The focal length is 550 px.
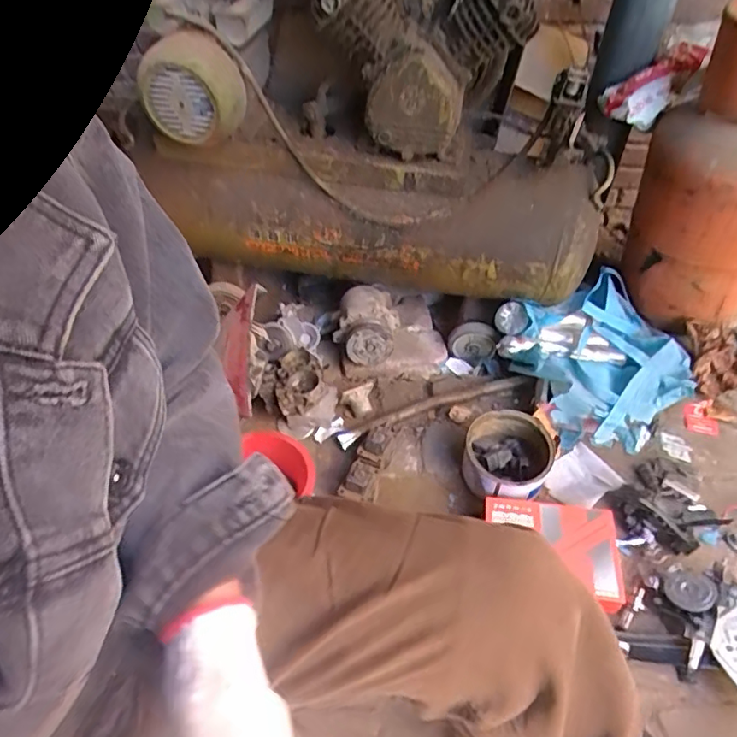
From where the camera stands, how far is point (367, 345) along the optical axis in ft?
3.616

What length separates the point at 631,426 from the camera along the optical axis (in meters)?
1.065

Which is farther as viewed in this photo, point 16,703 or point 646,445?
point 646,445

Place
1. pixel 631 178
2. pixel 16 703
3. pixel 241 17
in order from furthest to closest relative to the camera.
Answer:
pixel 631 178 → pixel 241 17 → pixel 16 703

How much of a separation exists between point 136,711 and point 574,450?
34.51 inches

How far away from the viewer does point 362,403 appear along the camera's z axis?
3.602 feet

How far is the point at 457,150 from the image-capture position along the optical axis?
3.088 feet

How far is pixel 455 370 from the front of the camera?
4.064ft

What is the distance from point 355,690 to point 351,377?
776mm

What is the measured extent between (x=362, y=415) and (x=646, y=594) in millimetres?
574

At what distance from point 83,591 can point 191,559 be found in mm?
125

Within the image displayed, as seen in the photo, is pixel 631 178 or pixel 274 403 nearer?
pixel 274 403

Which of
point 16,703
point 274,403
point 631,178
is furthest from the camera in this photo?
point 631,178

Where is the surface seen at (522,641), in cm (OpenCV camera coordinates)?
(11.4, 20.2, 41.1)

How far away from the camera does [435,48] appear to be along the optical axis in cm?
81.0

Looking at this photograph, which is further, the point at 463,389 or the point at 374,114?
the point at 463,389

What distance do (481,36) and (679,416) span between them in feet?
2.628

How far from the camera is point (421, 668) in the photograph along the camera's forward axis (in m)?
0.423

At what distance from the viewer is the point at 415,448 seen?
1.069 m

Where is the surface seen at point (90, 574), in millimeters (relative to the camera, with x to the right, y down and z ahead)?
(-108, 80, 216)

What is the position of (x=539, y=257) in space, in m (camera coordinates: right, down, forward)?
(0.309, -0.200, 1.000)

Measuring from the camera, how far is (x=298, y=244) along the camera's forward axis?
106.2 centimetres

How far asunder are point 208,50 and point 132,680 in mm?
873
